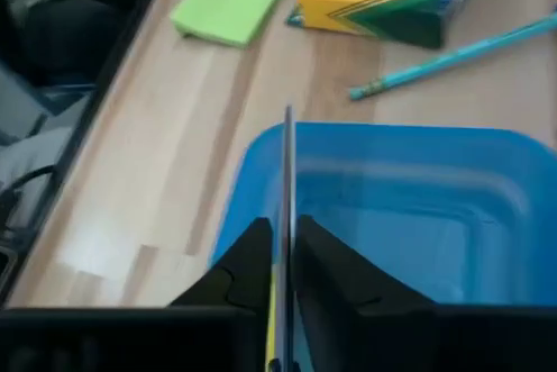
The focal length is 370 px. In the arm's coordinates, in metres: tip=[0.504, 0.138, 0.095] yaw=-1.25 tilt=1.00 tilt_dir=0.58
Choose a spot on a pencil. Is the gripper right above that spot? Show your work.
Pencil: at (523, 34)
Where the gripper would land: (336, 305)
Offset right in the picture ≈ 0.126 m
Offset up in the picture ≈ 0.131 m
Picture right, in the arm's axes = (cos(yaw), sin(yaw)) = (cos(-1.25), sin(-1.25)) = (0.315, -0.949)
Picture up, in the arm's axes = (-sin(yaw), cos(yaw)) = (0.949, 0.315)
Move = offset right · picture right + offset up · picture up = 0.126 · (0.315, -0.949) + 0.131 · (0.949, 0.315) = (0.164, -0.078) m
Goal = tip + move = (0.504, 0.138) + (0.164, -0.078) = (0.668, 0.060) m
Length of the move = √(0.164² + (-0.078)²) = 0.182 m
Lined up (within 0.02 m)? 0.182 ≥ 0.02, so no
